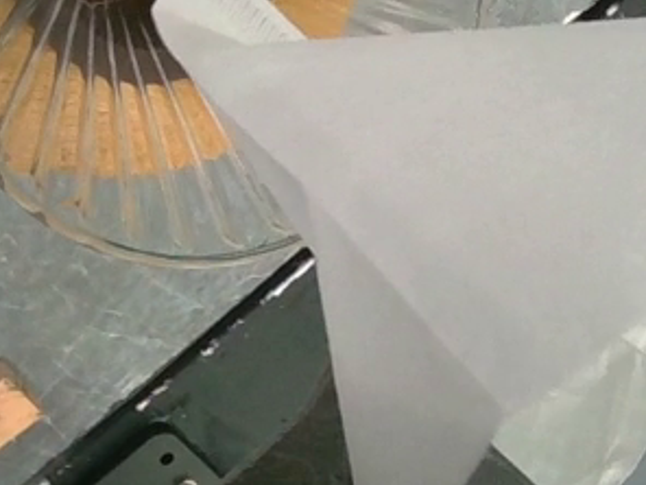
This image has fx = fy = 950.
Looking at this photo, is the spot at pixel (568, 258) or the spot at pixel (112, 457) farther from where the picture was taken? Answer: The spot at pixel (112, 457)
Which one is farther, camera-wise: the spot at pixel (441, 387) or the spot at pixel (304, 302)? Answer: The spot at pixel (304, 302)
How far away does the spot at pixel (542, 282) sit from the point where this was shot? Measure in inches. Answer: 4 inches
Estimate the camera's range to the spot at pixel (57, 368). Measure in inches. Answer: 15 inches
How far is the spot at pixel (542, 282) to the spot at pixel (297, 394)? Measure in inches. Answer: 14 inches
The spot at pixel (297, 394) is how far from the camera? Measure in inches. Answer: 17 inches
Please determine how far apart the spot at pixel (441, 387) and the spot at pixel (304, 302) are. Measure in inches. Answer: 13 inches
